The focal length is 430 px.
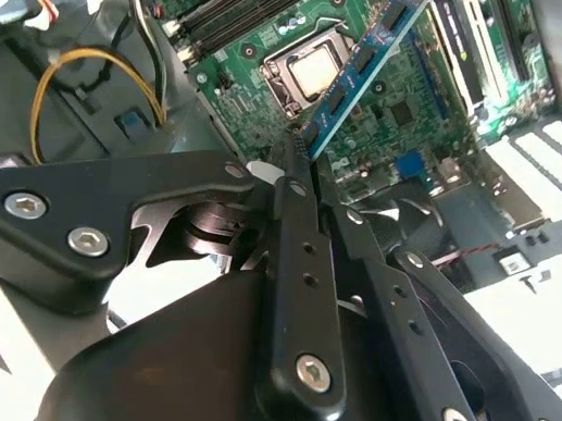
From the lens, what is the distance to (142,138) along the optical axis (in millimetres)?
343

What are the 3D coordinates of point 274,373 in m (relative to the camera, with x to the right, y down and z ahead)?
(-0.001, 0.024, 0.064)

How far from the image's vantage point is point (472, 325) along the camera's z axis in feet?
0.34

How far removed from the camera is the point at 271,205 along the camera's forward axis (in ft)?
0.39

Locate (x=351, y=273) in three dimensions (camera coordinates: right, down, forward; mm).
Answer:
(17, 15, 106)

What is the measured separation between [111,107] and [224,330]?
1.080 ft

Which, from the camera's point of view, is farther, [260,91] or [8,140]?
[260,91]

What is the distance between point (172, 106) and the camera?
353 millimetres

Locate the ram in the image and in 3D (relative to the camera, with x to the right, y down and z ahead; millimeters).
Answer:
(372, 50), at (33, -58, 154)

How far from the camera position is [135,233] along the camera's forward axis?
0.10m

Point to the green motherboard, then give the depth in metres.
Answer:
(399, 118), 0.351 metres

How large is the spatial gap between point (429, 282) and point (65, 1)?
0.32m

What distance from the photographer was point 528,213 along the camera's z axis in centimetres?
28.5

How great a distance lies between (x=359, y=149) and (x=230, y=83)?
0.12 meters

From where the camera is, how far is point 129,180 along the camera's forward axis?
0.305 ft

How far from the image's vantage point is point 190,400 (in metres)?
0.06

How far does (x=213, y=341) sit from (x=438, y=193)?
1.020ft

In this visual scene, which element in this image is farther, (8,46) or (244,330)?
(8,46)

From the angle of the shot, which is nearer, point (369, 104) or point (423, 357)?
point (423, 357)
